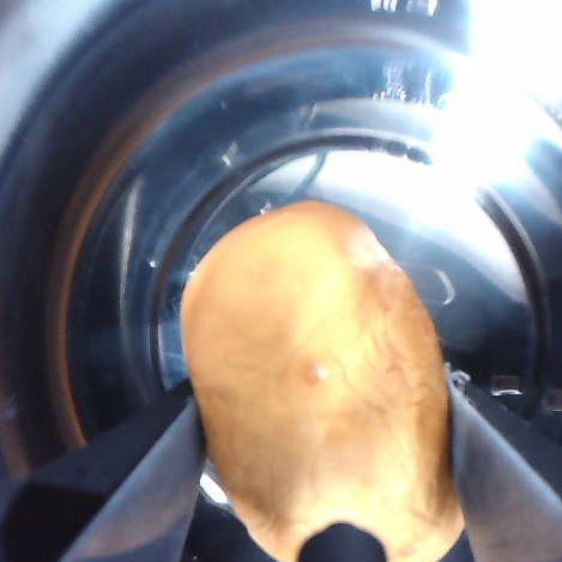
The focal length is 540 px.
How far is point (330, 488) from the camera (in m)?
0.10
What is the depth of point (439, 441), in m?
0.11
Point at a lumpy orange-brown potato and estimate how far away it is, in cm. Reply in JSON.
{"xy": [310, 348], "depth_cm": 10.1}
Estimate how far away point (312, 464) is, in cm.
10.0
